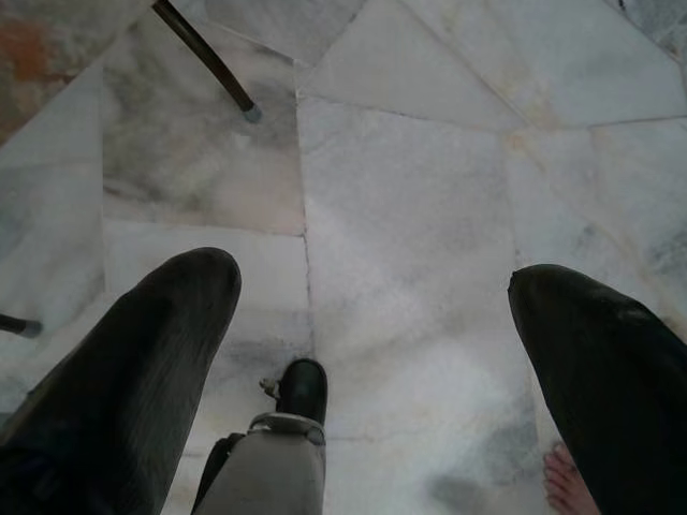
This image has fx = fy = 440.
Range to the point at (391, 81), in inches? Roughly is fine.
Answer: approximately 27 in
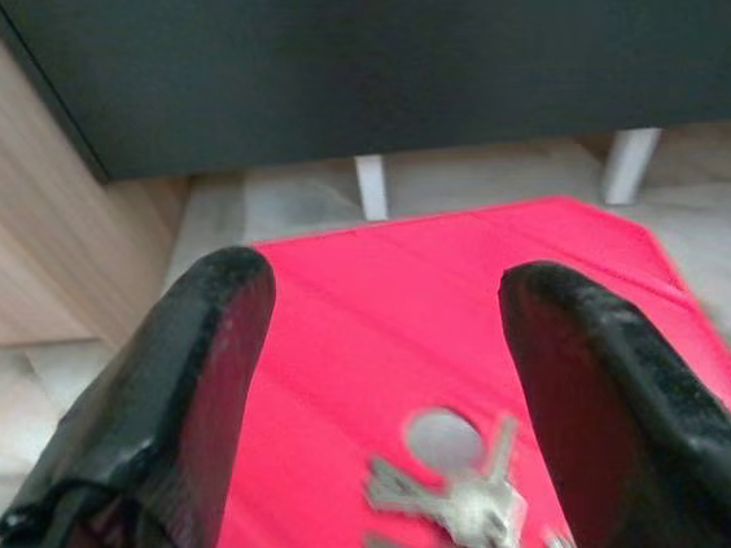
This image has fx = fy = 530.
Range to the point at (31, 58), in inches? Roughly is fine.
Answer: approximately 22 in
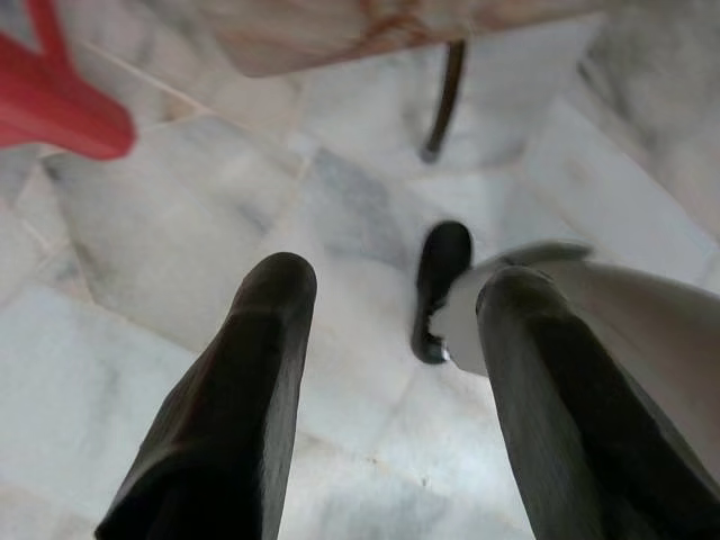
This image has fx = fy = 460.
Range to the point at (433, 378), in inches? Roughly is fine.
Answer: approximately 25 in
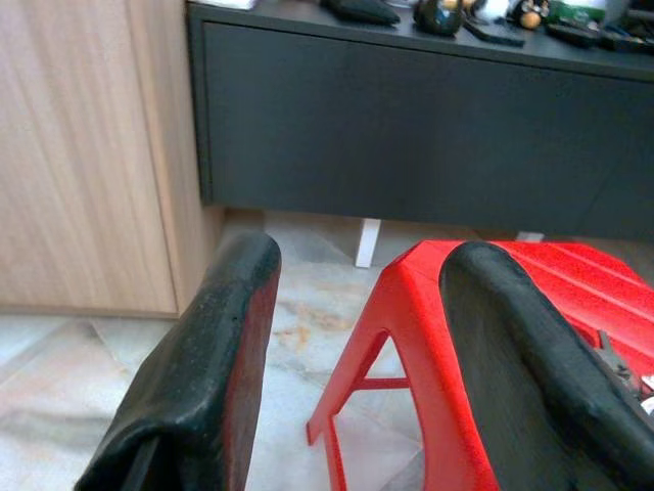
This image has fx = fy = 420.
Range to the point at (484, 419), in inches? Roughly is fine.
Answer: approximately 3 in
